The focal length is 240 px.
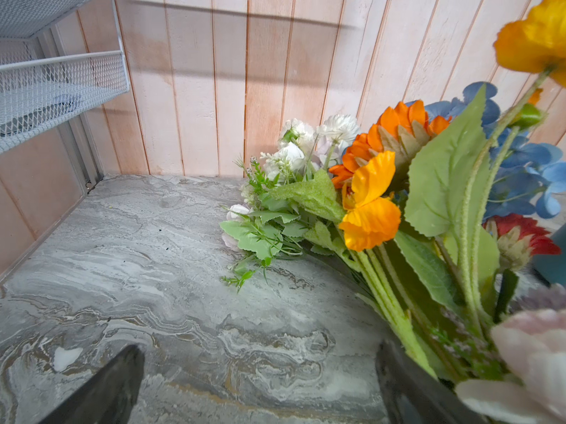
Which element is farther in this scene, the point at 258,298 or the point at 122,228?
the point at 122,228

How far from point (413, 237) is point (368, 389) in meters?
0.119

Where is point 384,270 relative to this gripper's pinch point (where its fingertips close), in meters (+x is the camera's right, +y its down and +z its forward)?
(0.081, -0.014, 0.083)

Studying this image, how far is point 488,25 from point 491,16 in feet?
0.035

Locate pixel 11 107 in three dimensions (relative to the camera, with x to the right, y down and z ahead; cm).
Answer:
(-24.1, -8.8, 18.9)

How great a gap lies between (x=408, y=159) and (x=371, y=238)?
68 millimetres

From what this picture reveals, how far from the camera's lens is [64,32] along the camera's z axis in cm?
31.9

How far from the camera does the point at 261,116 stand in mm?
430

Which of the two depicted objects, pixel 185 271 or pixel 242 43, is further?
pixel 242 43

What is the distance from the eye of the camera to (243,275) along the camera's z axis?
0.840ft

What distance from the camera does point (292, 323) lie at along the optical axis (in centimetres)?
22.8

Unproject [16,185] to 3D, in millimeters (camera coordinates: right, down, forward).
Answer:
(-358, -34, 282)

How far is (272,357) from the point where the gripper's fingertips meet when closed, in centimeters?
12.5

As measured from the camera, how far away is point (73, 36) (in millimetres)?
324

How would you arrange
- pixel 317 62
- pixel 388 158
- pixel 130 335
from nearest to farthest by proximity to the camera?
pixel 388 158 → pixel 130 335 → pixel 317 62

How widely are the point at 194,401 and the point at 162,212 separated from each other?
0.779 ft

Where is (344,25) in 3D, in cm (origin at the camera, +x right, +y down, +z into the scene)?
(9.2, -26.7, 38.4)

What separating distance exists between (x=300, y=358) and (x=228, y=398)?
0.215 ft

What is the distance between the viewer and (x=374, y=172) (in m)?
0.158

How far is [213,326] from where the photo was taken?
213mm

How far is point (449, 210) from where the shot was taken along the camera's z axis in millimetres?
179

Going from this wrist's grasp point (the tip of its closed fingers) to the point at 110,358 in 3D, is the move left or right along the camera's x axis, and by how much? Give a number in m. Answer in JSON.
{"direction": "left", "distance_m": 0.130}

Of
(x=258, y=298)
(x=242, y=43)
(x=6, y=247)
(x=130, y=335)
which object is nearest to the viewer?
(x=130, y=335)

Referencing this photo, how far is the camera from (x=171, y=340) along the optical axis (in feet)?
0.645

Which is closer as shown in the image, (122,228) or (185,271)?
(185,271)

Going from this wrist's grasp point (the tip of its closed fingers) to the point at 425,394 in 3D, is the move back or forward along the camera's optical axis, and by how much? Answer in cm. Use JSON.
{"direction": "back", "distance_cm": 2.2}

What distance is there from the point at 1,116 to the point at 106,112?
0.767ft
